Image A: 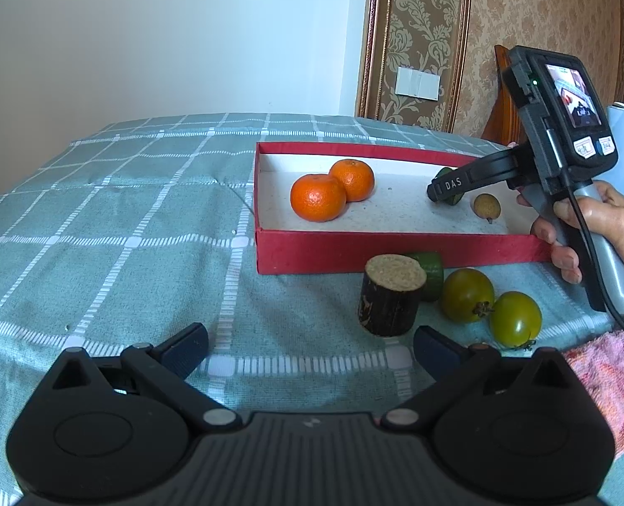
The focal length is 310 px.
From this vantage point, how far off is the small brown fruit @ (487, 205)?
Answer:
around 28.7 centimetres
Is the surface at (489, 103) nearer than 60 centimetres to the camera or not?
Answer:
no
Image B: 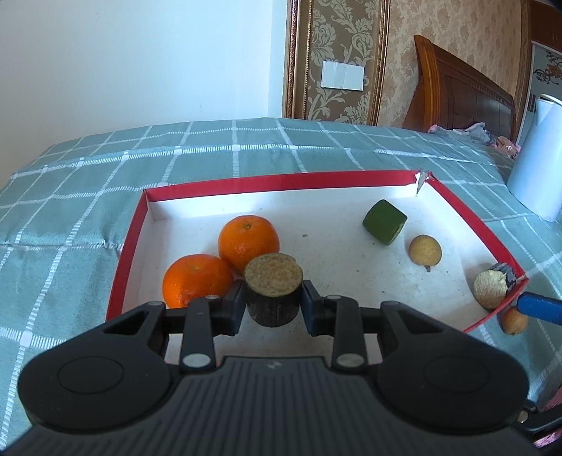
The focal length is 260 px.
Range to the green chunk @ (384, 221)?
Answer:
around 21.5 centimetres
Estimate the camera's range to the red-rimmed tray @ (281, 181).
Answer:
around 25.2 centimetres
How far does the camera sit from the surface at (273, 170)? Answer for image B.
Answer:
around 34.1 centimetres
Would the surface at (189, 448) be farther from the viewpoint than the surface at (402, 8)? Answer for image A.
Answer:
no
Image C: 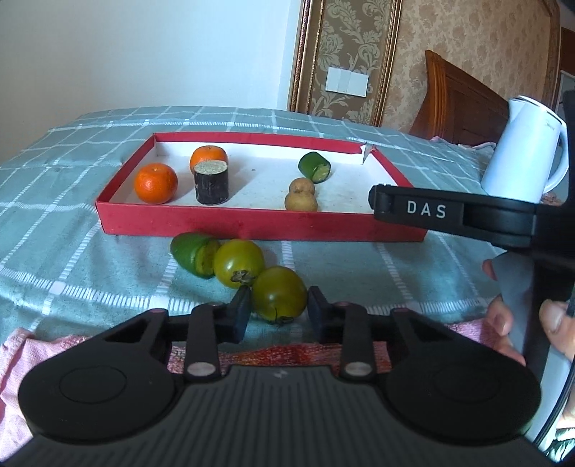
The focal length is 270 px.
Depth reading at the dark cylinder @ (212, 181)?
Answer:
around 24.2 centimetres
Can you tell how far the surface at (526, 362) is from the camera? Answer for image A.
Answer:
around 8.0 centimetres
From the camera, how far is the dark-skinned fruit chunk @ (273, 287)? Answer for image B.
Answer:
around 13.3 centimetres
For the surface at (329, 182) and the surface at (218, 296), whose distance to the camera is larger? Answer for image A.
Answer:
the surface at (329, 182)
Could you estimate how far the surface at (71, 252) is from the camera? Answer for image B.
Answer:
around 19.2 centimetres
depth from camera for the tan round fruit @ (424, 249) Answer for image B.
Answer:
around 19.4 centimetres
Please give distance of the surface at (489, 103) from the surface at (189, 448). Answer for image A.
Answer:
around 141.0 centimetres
